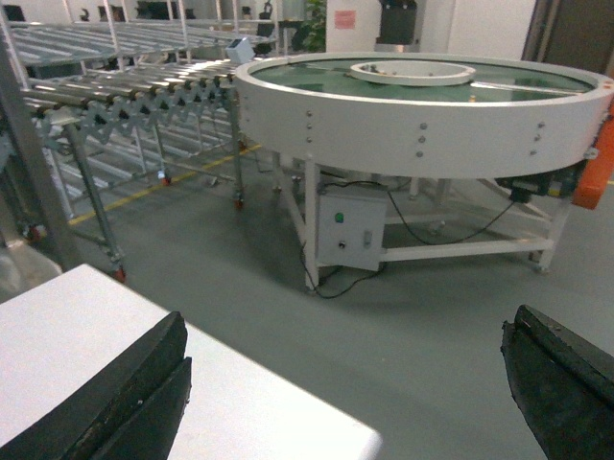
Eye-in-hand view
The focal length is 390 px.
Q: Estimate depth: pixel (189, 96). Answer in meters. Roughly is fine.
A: 1.96 m
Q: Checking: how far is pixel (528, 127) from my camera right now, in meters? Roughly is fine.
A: 1.26 m
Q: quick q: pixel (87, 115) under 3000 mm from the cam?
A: yes
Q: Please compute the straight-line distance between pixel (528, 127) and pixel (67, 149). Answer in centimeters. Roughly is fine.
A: 163 cm
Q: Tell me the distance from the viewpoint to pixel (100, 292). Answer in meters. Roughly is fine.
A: 0.53 m
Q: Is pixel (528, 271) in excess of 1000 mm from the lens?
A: yes
